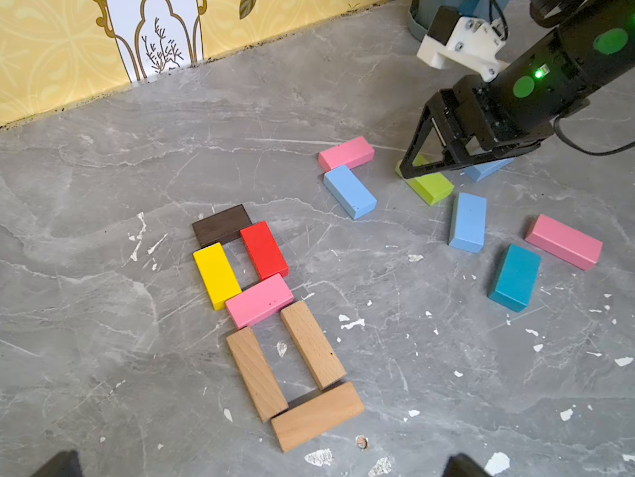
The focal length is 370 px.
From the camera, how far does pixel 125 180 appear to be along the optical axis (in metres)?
0.420

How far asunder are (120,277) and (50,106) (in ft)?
1.047

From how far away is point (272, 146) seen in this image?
0.473 m

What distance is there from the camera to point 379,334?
35.4 cm

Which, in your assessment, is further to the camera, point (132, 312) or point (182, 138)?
point (182, 138)

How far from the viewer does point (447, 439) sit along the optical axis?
31.3 cm

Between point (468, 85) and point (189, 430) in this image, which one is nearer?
point (189, 430)

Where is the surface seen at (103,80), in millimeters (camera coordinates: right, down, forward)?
(-318, -219, 516)

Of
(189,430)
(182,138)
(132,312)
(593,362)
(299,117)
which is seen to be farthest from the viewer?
(299,117)

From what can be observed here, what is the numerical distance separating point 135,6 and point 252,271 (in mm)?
385

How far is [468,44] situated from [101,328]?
412 mm

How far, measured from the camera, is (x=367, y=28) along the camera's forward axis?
62.7 cm

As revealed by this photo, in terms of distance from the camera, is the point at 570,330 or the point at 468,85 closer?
the point at 468,85

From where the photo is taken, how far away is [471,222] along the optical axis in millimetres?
416

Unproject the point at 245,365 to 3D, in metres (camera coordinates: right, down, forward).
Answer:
(-0.064, 0.104, 0.310)

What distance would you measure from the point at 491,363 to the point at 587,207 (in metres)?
0.220

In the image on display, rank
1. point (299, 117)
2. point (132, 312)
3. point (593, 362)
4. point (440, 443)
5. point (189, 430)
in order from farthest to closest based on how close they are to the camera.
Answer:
point (299, 117)
point (593, 362)
point (132, 312)
point (440, 443)
point (189, 430)

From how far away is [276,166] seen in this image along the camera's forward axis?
45.5cm

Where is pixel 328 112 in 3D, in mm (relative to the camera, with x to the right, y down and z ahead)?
(9, -156, 515)

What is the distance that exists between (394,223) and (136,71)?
432 millimetres

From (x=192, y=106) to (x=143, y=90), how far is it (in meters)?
0.085

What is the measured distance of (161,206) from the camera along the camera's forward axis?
406 millimetres

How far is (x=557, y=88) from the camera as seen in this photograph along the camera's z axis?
30.2 cm
